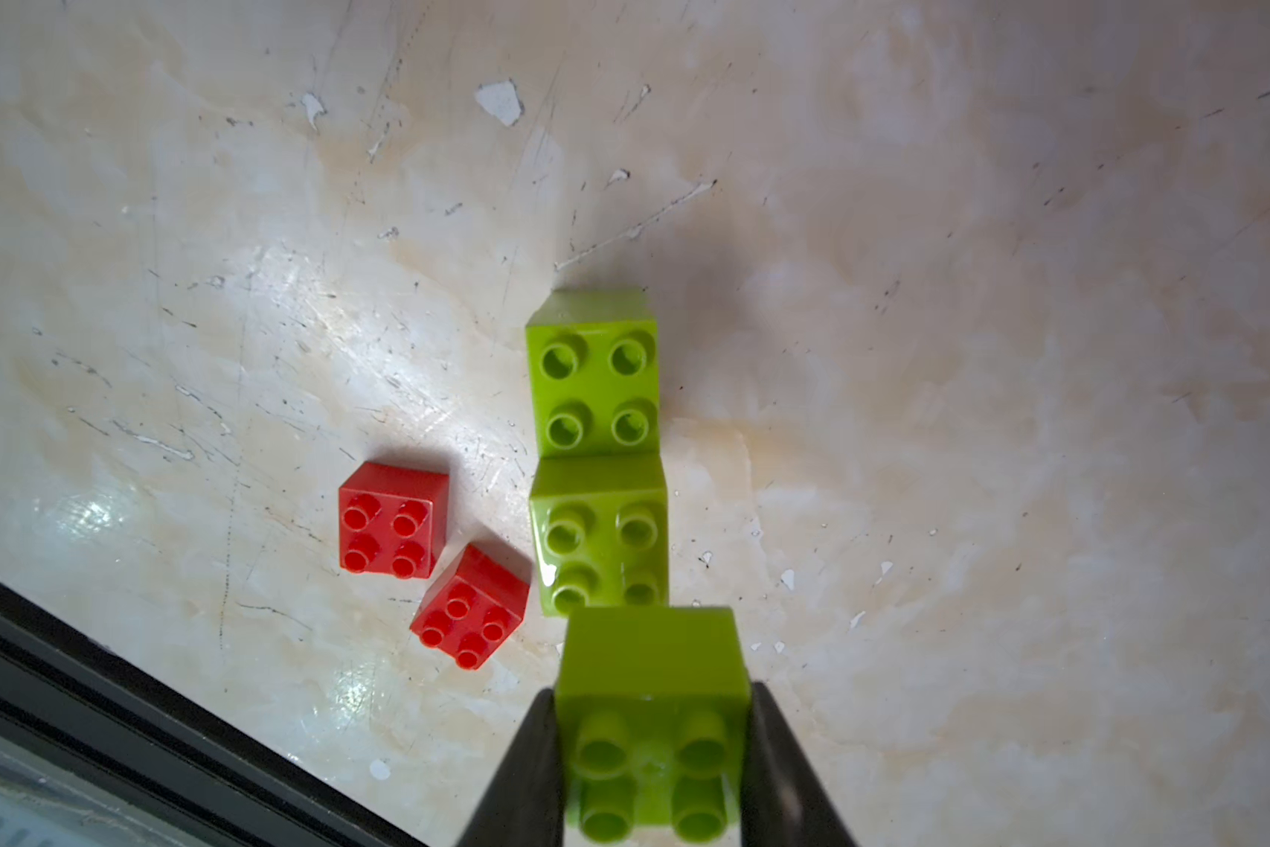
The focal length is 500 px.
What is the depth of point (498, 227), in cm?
16.3
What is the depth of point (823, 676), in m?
0.240
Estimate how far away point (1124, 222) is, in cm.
17.6
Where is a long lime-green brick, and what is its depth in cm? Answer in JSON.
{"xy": [600, 497], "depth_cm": 11.3}
